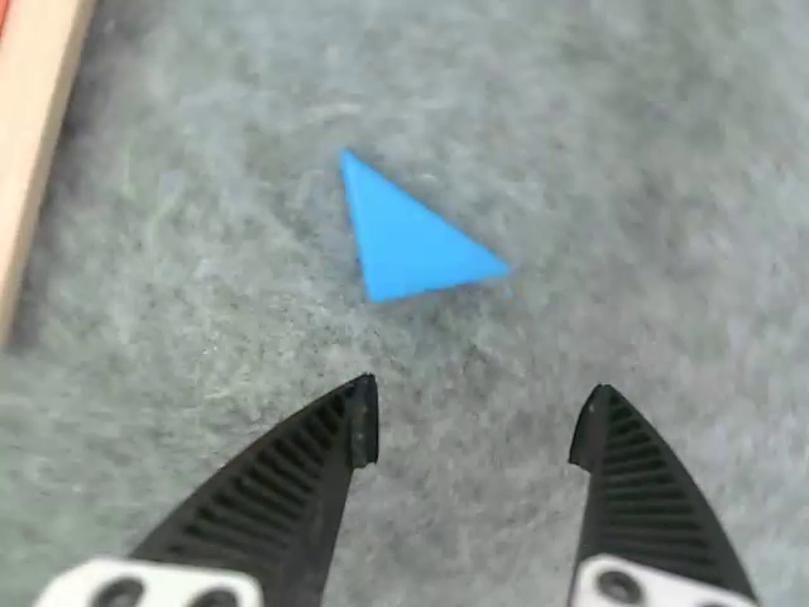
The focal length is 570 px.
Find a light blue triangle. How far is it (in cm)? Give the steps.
Position in the image: (405, 242)
Endpoints: (367, 291), (426, 208)
Span in the image = √((426 − 367)² + (291 − 208)²) = 102 px
True span ≈ 2.3 cm
Depth = focal length × true span ÷ span in the image = 570 × 2.3 ÷ 102 = 12.9 cm
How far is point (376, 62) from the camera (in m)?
0.125
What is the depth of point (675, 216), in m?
0.153
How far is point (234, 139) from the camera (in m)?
0.123
